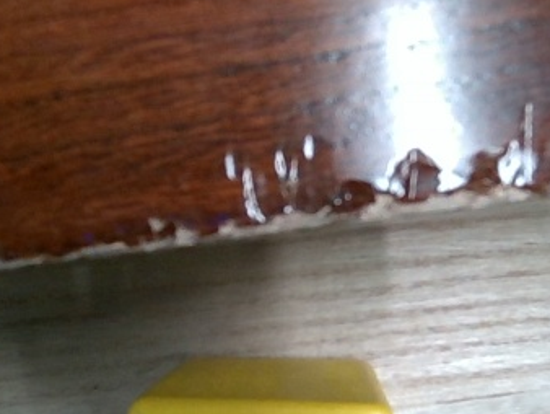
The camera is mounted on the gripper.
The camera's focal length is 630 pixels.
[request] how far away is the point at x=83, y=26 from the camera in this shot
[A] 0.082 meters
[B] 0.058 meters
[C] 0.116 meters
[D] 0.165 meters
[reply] A
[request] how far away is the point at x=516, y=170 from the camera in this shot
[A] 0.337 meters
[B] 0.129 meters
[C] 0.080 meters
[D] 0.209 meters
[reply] C
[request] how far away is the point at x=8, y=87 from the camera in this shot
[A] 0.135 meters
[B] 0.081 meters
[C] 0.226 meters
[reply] B
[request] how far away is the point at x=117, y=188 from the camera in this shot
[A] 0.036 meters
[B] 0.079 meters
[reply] B
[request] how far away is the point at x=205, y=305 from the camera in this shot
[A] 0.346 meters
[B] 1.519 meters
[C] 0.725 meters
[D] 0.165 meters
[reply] D
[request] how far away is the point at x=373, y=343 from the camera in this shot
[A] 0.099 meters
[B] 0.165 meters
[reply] B
